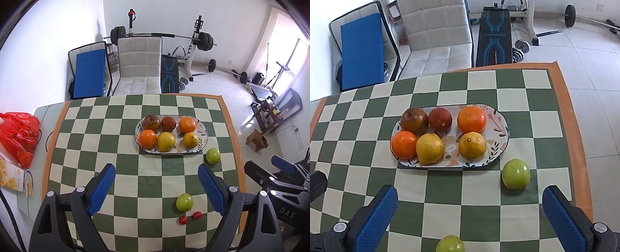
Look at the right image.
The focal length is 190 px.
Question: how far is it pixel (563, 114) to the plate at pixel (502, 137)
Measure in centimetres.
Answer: It comes to 17.6 cm.

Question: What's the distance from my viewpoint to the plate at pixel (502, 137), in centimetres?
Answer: The plate at pixel (502, 137) sits about 40.9 cm away.

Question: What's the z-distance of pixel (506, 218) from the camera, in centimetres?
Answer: Depth: 33.8 cm.

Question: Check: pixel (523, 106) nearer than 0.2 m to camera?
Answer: no

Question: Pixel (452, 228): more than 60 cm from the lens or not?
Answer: no

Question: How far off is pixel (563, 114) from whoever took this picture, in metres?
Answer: Close to 0.435 m.

